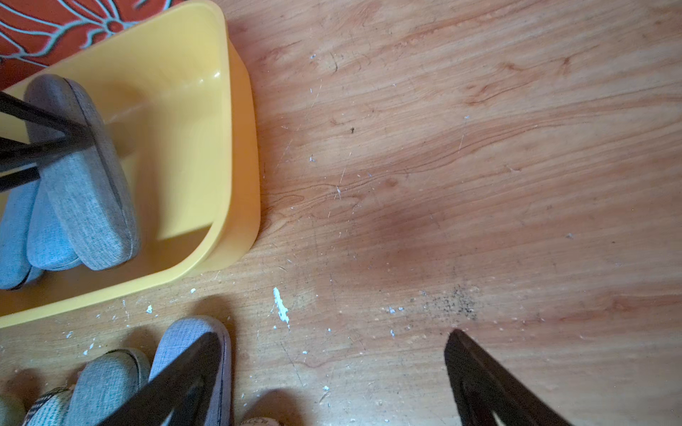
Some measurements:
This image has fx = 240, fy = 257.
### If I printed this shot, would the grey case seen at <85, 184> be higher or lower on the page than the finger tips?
higher

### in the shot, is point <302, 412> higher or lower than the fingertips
lower

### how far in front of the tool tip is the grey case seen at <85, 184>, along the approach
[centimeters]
13.5 centimeters

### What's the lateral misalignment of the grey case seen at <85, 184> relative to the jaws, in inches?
8.8 inches left

